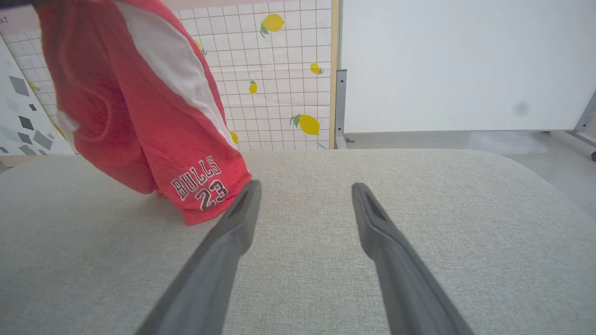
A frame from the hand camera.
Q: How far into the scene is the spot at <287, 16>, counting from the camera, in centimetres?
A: 72.8 cm.
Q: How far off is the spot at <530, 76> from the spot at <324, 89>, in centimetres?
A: 86.9 cm.
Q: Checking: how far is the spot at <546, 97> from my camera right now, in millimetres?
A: 952 mm.
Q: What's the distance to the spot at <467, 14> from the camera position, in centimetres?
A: 81.9 cm.
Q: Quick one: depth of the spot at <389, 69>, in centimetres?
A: 95.0 cm.
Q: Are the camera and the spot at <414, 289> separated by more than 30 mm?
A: Yes.
